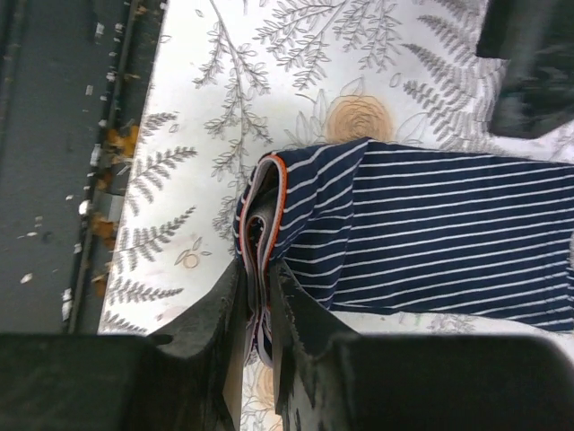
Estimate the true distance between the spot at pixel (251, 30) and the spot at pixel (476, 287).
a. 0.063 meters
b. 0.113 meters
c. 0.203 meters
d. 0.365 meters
c. 0.203 meters
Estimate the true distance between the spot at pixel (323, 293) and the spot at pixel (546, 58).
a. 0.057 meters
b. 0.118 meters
b. 0.118 meters
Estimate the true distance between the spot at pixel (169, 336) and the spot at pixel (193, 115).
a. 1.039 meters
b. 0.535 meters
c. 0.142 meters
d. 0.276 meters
c. 0.142 meters
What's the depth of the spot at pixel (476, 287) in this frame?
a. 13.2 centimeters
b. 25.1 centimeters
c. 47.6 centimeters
b. 25.1 centimeters
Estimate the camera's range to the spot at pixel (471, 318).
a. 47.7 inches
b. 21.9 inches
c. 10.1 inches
c. 10.1 inches
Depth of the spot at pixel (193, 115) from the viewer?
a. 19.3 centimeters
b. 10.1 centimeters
a. 19.3 centimeters
